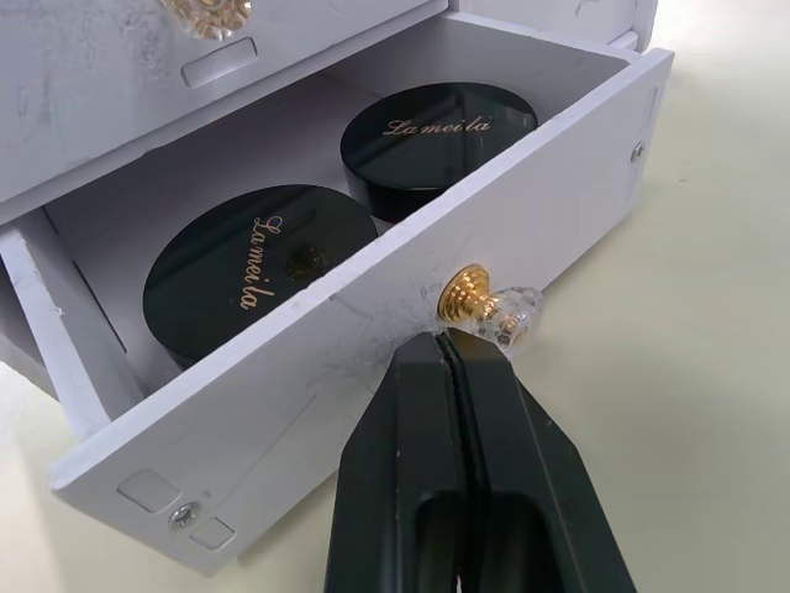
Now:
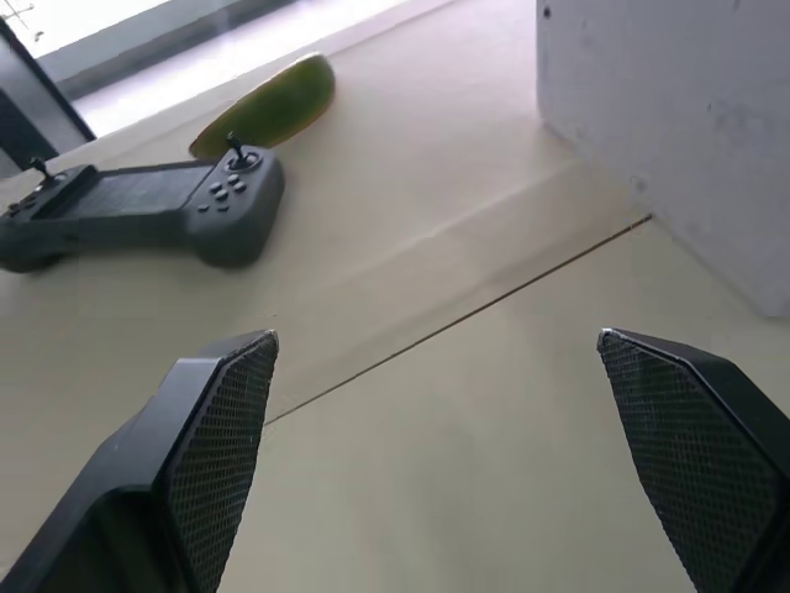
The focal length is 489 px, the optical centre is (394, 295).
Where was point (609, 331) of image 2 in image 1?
on the gripper
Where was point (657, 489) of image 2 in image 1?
on the gripper
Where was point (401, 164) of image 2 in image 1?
out of view
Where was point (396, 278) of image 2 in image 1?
out of view
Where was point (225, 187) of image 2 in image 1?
out of view
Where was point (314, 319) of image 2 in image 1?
out of view
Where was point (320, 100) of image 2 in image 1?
out of view
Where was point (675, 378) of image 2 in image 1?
on the gripper
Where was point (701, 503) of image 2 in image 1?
on the gripper
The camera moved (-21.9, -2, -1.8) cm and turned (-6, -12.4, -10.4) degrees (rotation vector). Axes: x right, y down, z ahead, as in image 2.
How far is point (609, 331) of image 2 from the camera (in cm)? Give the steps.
Match in image 1: it moves with the camera, so can't triangulate
Depth by eye ~ 10.0 cm
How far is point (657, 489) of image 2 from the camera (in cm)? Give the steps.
Match in image 1: it moves with the camera, so can't triangulate
Depth by eye ~ 8.2 cm
